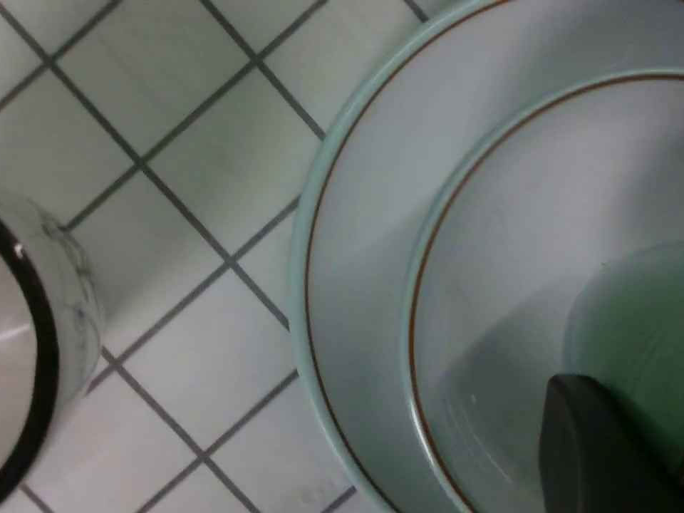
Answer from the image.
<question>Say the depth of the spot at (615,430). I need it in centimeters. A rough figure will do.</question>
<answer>10 centimeters</answer>
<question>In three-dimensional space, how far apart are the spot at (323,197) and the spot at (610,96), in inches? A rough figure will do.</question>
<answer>4 inches</answer>
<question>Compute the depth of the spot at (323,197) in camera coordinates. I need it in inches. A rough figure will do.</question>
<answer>7 inches</answer>
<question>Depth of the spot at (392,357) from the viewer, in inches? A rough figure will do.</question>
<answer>7 inches</answer>
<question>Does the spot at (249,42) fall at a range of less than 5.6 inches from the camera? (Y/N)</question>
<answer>N</answer>
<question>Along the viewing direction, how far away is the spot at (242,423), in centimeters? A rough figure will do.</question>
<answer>20 centimeters</answer>
